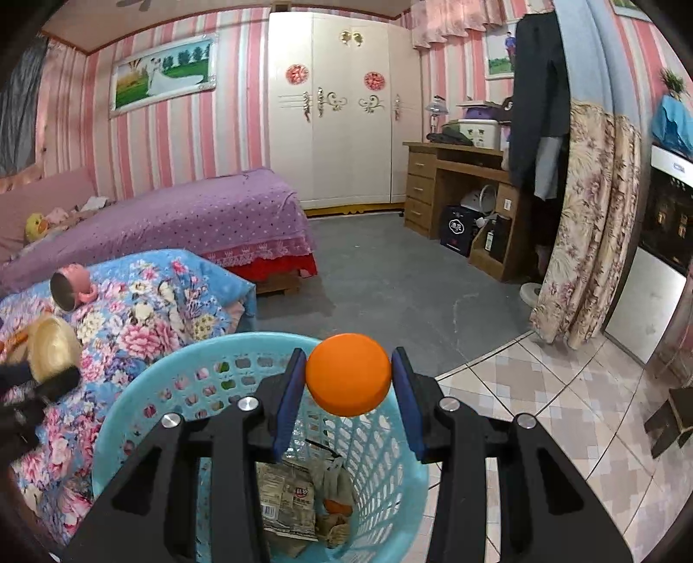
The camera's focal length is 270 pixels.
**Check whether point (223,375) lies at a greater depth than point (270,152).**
No.

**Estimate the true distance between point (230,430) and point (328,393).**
~5 centimetres.

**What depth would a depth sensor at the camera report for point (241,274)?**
~106 centimetres.

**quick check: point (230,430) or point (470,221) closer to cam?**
Point (230,430).

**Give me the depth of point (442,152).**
~163 centimetres.

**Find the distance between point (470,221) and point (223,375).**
~173 centimetres.

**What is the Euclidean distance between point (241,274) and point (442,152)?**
~153 centimetres.

